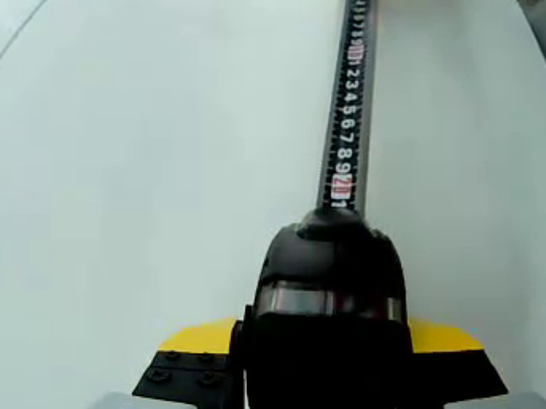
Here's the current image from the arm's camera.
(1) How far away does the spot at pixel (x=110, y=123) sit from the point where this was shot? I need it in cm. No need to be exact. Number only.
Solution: 22
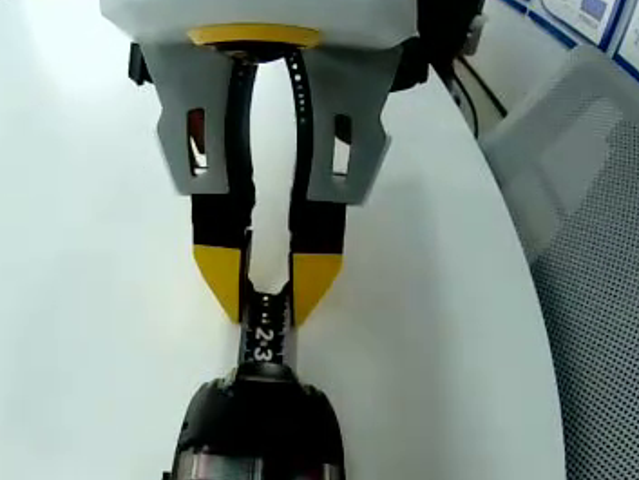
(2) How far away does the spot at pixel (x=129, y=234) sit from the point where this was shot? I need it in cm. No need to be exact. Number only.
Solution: 21
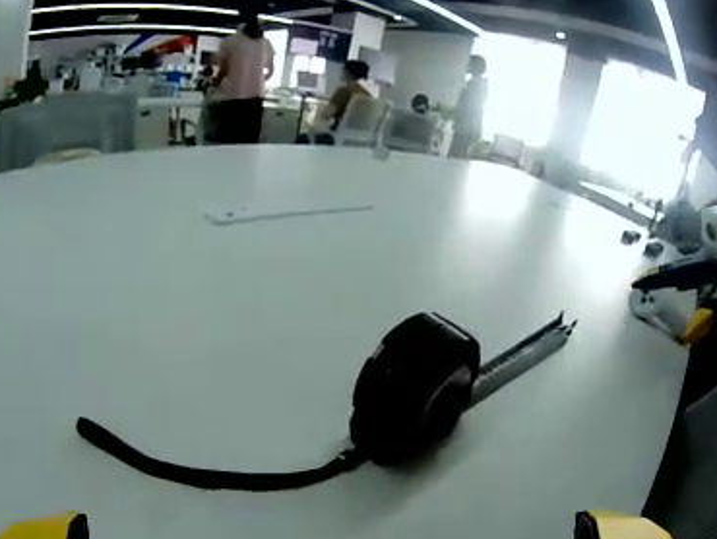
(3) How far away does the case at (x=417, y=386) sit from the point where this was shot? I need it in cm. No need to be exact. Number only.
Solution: 22
